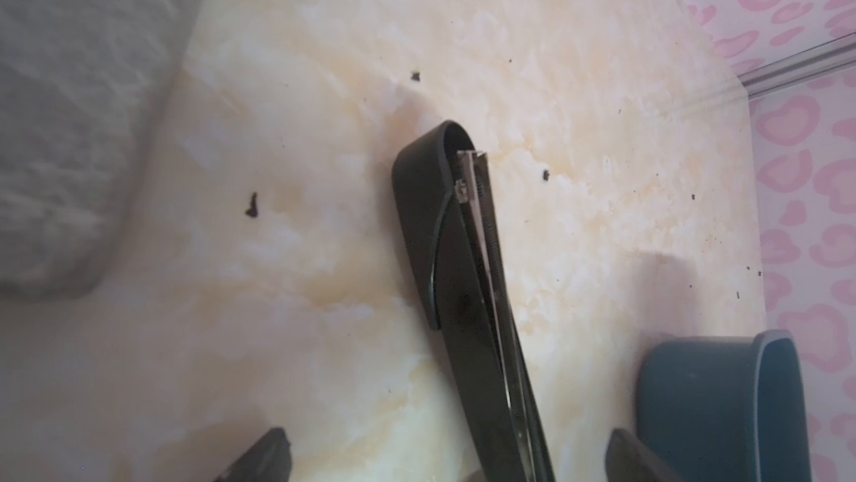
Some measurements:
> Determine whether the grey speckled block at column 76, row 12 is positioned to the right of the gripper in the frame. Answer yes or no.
no
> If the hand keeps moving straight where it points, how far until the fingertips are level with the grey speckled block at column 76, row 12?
about 0.8 centimeters
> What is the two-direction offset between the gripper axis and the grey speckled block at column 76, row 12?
left by 6.0 centimeters / up by 9.4 centimeters
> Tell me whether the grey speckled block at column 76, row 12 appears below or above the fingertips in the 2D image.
above
